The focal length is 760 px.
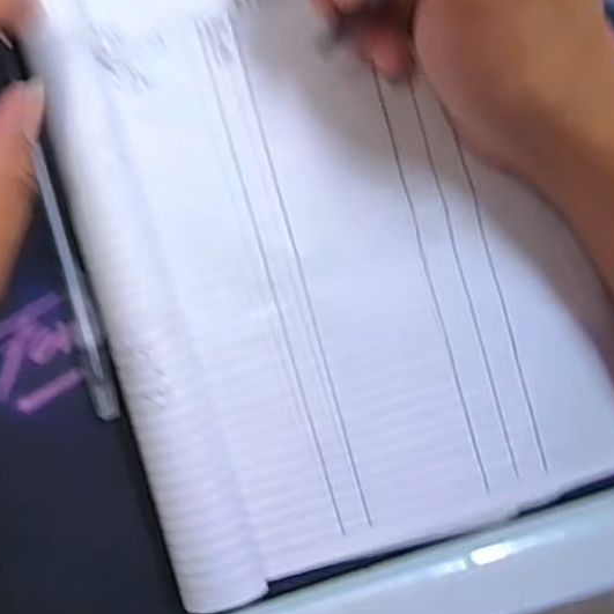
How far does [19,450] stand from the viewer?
296mm

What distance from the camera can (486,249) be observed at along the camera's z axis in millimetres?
328

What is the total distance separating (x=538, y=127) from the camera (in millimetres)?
277

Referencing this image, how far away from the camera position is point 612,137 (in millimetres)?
277

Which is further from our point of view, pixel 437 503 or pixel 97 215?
pixel 437 503

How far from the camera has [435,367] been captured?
32.3 centimetres

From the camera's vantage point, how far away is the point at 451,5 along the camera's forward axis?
9.69 inches

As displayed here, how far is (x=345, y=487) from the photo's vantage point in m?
0.32

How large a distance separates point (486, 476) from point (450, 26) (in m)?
0.18

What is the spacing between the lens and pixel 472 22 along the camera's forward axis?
246 mm

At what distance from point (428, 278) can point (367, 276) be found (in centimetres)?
2.5

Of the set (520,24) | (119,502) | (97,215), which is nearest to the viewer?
(520,24)

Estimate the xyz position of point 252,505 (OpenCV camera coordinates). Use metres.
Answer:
(-0.023, 0.081, 0.306)

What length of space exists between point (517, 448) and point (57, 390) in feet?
0.63

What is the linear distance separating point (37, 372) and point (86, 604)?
0.10 m

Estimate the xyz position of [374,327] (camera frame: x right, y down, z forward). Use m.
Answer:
(0.024, 0.009, 0.318)

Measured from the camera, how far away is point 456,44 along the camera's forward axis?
0.25 metres

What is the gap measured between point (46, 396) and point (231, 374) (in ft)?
0.25

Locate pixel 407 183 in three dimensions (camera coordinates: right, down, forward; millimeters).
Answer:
(36, -48, 322)

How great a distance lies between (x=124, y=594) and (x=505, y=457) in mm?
168

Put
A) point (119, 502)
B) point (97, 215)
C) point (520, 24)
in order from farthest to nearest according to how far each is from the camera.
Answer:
point (119, 502), point (97, 215), point (520, 24)

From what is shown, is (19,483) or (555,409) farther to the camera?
(555,409)
